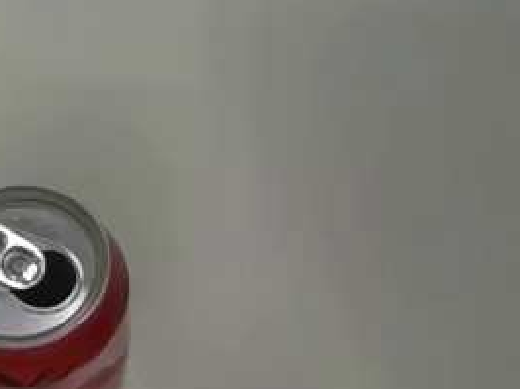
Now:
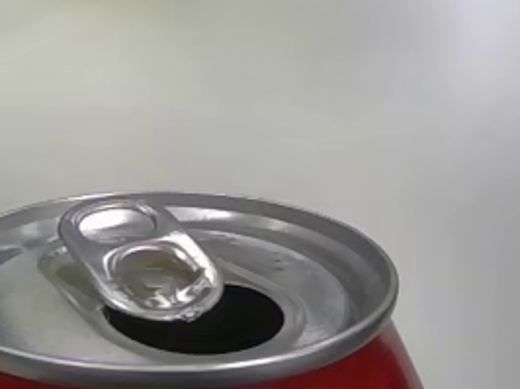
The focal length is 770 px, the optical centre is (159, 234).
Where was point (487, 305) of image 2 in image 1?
[280, 112]
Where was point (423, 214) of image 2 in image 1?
[219, 47]
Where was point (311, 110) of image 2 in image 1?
out of view
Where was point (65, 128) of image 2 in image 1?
out of view
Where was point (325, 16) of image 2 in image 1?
out of view
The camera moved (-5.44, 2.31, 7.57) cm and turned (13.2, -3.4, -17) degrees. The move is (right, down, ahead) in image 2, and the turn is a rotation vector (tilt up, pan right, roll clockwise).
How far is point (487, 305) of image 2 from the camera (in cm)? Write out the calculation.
Same point in image 1: (280, 112)
Lens distortion: small
Without the rotation = (280, 112) rotated by (-13.2, 3.4, 17) degrees = (331, 335)
Disparity in x = 331 - 487 = -156 px
Pixels from centre = 331 - 159 = 172 px
Depth = (focal length * move right - pixels from centre * move ahead) / disparity = (770 * (-5.44) - 172 * 7.57) / (-156) = (-4188.8 - 1302.04) / (-156) = -5490.84 / (-156) = 35.2 cm
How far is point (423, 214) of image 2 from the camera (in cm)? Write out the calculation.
Same point in image 1: (219, 47)
Lens distortion: small
Without the rotation = (219, 47) rotated by (-13.2, 3.4, 17) degrees = (288, 256)
Disparity in x = 288 - 423 = -135 px
Pixels from centre = 288 - 159 = 129 px
Depth = (focal length * move right - pixels from centre * move ahead) / disparity = (770 * (-5.44) - 129 * 7.57) / (-135) = (-4188.8 - 976.53) / (-135) = -5165.33 / (-135) = 38.3 cm
